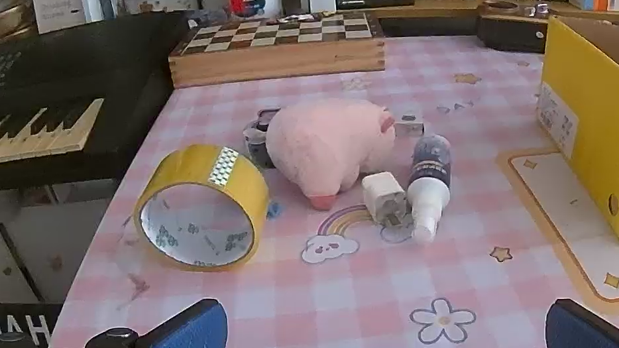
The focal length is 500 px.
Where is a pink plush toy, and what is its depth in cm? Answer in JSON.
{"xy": [323, 144], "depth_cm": 37.2}
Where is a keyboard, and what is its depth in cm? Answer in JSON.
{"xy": [65, 105], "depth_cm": 54.9}
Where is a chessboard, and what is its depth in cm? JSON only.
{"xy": [304, 45], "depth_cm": 60.8}
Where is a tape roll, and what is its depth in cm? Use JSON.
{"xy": [201, 207], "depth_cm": 39.1}
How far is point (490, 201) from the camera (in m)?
0.402
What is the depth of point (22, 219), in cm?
92.0
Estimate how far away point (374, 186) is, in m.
0.376
